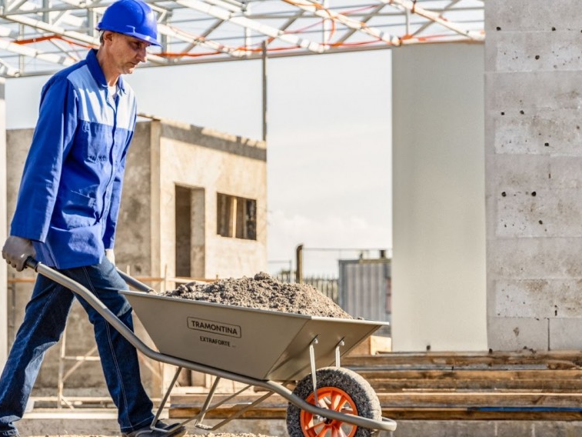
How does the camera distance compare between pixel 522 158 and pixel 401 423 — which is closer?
pixel 401 423

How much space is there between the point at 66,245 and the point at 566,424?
358 centimetres

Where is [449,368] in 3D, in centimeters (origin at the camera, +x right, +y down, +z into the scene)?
(125, 119, 960)

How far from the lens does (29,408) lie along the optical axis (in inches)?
480

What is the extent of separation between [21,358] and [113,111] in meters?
1.12

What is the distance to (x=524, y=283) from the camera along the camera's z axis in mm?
9936

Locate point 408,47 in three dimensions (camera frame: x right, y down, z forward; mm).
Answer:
(1824, -2652, 18811)

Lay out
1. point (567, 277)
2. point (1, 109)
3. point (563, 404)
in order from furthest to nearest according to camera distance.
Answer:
1. point (1, 109)
2. point (567, 277)
3. point (563, 404)

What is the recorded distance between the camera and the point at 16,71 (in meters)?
23.6

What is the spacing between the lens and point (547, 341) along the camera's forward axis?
9889 millimetres

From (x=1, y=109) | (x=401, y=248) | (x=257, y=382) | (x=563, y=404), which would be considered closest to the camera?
(x=257, y=382)

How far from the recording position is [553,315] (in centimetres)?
988

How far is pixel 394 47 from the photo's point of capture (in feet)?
62.2

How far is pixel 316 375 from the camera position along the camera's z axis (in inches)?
193

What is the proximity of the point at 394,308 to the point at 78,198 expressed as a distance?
13226 mm

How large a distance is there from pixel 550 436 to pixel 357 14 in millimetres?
14104

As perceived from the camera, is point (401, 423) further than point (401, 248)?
No

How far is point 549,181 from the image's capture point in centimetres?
994

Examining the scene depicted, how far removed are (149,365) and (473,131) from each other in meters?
6.42

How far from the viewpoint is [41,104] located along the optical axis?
5.12 meters

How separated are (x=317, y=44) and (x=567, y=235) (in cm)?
1287

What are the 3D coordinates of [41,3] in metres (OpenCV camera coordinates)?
(-3.74, -3.22, 18.16)

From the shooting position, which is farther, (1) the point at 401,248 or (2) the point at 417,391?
(1) the point at 401,248
